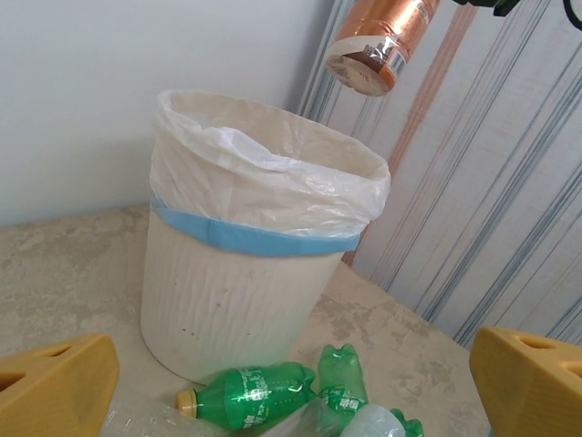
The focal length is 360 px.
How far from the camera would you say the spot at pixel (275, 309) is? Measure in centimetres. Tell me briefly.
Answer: Roughly 37.6 centimetres.
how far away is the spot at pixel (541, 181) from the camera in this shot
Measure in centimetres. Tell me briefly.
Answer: Maybe 61.9 centimetres.
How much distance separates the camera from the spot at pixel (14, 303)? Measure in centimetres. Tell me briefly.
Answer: It's roughly 44.2 centimetres from the lens.
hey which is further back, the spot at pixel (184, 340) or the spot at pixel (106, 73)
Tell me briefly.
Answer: I'd go with the spot at pixel (106, 73).
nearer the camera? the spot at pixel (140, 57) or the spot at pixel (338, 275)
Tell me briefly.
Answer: It looks like the spot at pixel (140, 57) is nearer.
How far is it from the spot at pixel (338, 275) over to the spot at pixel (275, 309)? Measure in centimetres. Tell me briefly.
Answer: I get 39.7 centimetres.
